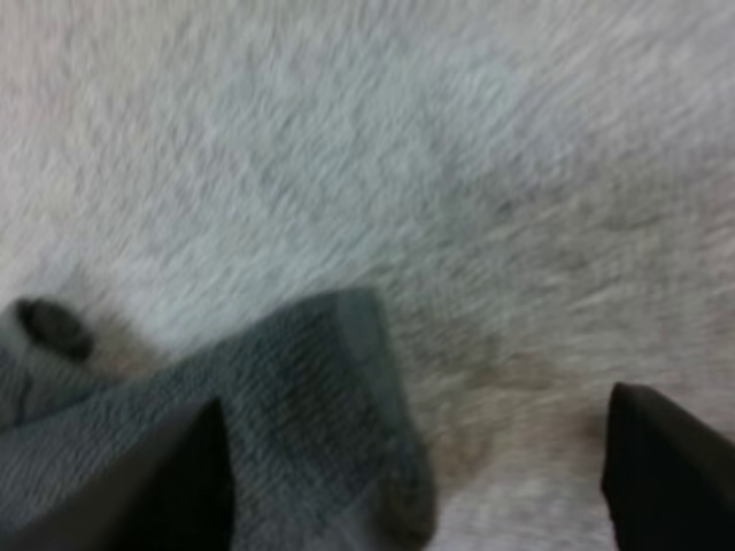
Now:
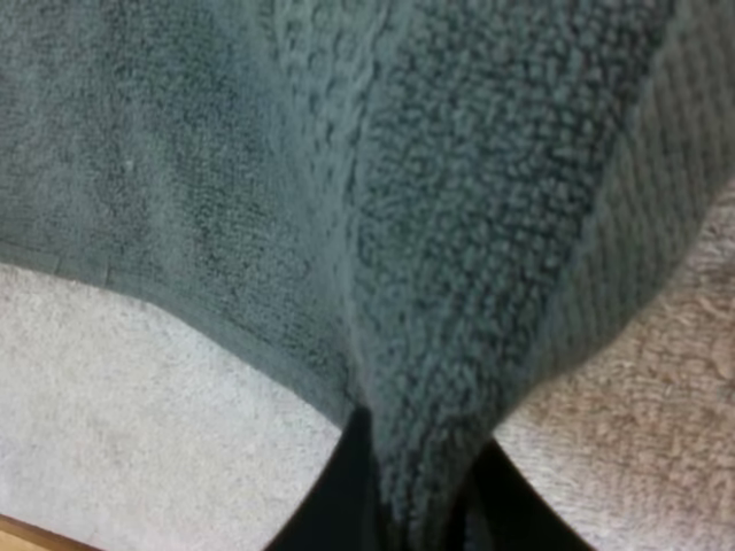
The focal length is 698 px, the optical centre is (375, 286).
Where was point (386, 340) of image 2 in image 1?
out of view
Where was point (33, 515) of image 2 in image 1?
out of view
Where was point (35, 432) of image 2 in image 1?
out of view
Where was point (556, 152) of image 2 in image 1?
out of view
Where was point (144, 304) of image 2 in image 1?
out of view
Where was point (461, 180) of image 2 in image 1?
out of view
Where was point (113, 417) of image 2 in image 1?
out of view
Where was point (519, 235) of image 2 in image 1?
out of view
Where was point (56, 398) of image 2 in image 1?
out of view
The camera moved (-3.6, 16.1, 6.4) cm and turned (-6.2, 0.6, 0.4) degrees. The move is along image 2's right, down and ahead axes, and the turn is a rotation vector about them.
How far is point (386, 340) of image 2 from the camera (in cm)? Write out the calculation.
In image 1: out of view, so can't triangulate
Estimated depth ≈ 9.1 cm
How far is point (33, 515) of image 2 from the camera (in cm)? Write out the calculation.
In image 1: out of view, so can't triangulate
Estimated depth ≈ 26.6 cm
